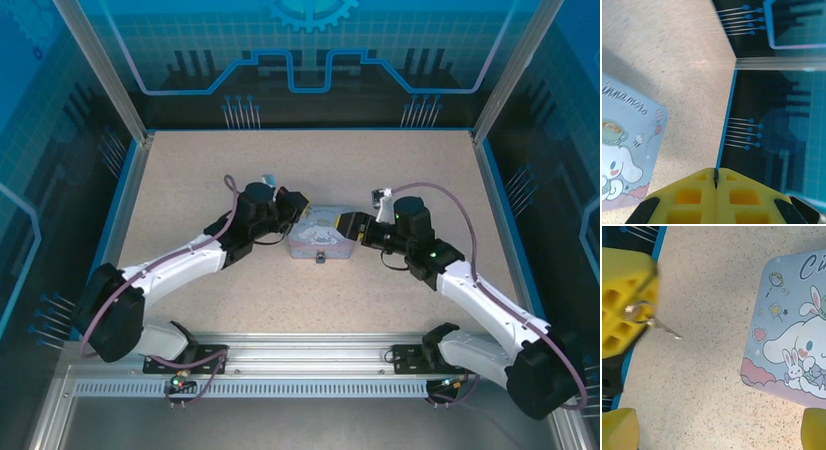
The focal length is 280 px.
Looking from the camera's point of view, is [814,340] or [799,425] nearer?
[814,340]

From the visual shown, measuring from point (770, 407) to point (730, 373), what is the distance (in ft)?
0.284

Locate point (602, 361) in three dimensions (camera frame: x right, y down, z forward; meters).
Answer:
(-0.067, 0.014, 0.167)

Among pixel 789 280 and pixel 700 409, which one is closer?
pixel 789 280

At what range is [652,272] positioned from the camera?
15.0 cm

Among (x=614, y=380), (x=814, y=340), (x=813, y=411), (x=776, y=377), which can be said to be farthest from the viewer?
(x=776, y=377)

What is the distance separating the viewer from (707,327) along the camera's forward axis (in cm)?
47.0

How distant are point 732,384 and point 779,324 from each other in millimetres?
165

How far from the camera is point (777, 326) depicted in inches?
9.75

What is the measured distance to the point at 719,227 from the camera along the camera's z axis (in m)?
0.509

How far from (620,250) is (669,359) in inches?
16.04

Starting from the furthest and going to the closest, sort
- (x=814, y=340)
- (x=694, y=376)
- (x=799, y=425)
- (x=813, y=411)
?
(x=694, y=376)
(x=799, y=425)
(x=814, y=340)
(x=813, y=411)

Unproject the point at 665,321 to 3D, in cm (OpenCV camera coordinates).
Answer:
(-10.6, -3.7, 60.2)

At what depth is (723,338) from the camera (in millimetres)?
428

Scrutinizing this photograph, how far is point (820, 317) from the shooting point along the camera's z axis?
0.701ft

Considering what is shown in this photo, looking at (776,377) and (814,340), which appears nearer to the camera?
(814,340)

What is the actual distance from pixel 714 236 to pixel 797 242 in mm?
215

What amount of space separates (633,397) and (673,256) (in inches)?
13.48

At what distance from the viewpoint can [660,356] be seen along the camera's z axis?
0.581 meters

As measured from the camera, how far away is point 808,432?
89 mm

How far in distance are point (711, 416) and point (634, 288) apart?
29.8 cm

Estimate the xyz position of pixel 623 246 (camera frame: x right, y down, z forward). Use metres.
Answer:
(-0.251, -0.255, 0.745)

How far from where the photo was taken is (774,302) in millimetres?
256
